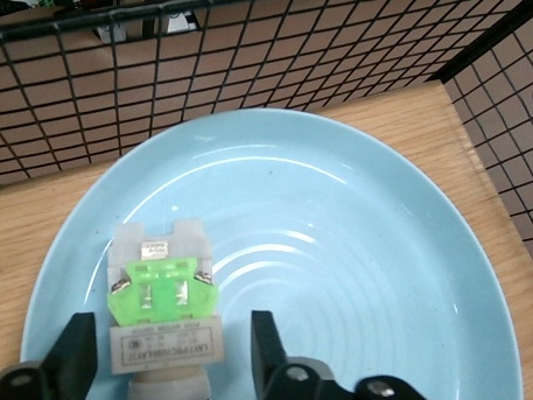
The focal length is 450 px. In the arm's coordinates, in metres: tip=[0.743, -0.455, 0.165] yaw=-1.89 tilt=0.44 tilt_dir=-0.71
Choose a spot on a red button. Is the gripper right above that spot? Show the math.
Red button: at (165, 309)
Spot straight below the gripper: (173, 334)
Gap right in the picture ≈ -0.004 m
Gap up in the picture ≈ 0.008 m
Picture right, in the arm's axes = (cos(yaw), sin(yaw)) = (cos(-1.89), sin(-1.89)) = (-0.314, -0.949)
Picture up, in the arm's axes = (-sin(yaw), cos(yaw)) = (0.949, -0.314)
Move = gap right × picture right + gap up × picture up = -0.004 × (-0.314, -0.949) + 0.008 × (0.949, -0.314) = (0.009, 0.001) m
Goal = tip + move = (0.743, -0.455) + (0.009, 0.001) = (0.752, -0.454) m
Distance to move = √(0.009² + 0.001²) = 0.009 m
Lined up (within 0.02 m)? 0.009 < 0.02, so yes
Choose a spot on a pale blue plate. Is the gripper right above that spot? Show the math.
Pale blue plate: at (349, 264)
Spot straight below the gripper: (173, 334)
Gap right in the picture ≈ 0.079 m
Gap up in the picture ≈ 0.026 m
Picture right, in the arm's axes = (cos(yaw), sin(yaw)) = (cos(-1.89), sin(-1.89)) = (-0.314, -0.949)
Picture up, in the arm's axes = (-sin(yaw), cos(yaw)) = (0.949, -0.314)
Move = gap right × picture right + gap up × picture up = 0.079 × (-0.314, -0.949) + 0.026 × (0.949, -0.314) = (0.000, -0.083) m
Goal = tip + move = (0.743, -0.455) + (0.000, -0.083) = (0.743, -0.538) m
Distance to move = √(0.000² + (-0.083)²) = 0.083 m
Lined up (within 0.02 m)? 0.083 ≥ 0.02, so no
